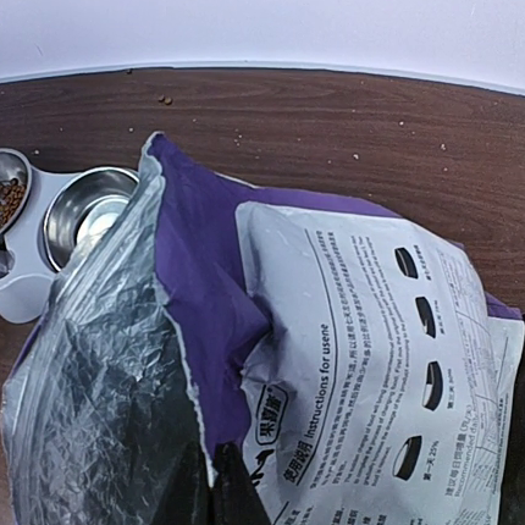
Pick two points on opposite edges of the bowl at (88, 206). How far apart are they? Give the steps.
Physical size ≈ 11.2 cm
Opposite edges: (45, 253), (122, 169)
Apparent size = √((122 - 45)² + (253 - 169)²) = 114 px
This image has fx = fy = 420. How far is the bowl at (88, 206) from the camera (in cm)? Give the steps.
Depth = focal length · physical size / apparent size = 420 · 11.2 / 114 = 41.3 cm
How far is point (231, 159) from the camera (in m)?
0.462
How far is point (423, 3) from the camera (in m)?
0.421
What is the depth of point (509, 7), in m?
0.378
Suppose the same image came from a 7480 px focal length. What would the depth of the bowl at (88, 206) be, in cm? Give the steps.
Depth = focal length · physical size / apparent size = 7480 · 11.2 / 114 = 734.9 cm
